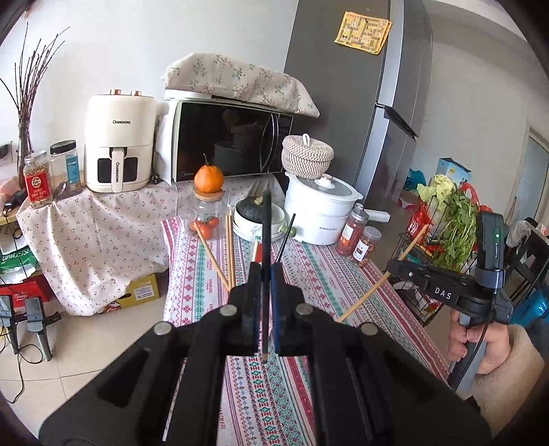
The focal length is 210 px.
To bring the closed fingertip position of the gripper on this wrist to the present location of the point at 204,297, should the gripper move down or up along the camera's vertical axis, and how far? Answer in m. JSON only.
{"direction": "down", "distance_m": 0.134}

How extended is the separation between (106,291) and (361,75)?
119.7cm

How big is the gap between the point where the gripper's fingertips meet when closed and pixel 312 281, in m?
0.42

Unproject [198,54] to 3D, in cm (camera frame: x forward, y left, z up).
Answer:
(40.9, 17.4, 41.9)

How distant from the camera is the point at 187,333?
6.5cm

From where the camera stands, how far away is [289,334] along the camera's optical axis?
0.07m

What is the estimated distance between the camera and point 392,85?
57.2 centimetres

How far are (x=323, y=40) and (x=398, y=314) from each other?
1113 millimetres

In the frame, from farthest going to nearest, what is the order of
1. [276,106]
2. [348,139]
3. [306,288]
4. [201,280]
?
[348,139] → [276,106] → [306,288] → [201,280]

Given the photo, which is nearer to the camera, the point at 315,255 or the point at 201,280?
the point at 201,280

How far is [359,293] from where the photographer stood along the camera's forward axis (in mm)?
489

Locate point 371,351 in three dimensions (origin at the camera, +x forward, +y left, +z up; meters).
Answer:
(0.051, -0.034, -0.043)

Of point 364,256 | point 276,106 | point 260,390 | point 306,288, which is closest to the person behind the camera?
point 260,390

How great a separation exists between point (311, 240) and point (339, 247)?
3.80 inches

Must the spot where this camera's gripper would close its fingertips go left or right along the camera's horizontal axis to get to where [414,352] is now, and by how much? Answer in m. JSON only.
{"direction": "right", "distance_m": 0.337}

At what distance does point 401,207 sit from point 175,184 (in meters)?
2.72

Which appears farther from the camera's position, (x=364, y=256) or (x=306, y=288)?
(x=364, y=256)

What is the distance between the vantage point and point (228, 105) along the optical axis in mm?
562

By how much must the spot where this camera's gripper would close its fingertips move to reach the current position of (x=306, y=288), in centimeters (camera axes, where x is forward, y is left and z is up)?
(35.7, -10.1, -14.1)

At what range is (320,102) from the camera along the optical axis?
2.698 ft

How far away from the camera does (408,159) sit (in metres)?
1.11

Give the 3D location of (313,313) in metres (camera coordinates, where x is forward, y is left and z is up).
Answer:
(0.075, -0.019, -0.038)

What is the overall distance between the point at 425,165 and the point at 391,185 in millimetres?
1970

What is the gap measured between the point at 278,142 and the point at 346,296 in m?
0.58

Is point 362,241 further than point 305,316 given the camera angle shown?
Yes

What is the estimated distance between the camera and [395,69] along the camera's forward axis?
0.53 metres

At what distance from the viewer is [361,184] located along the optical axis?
784mm
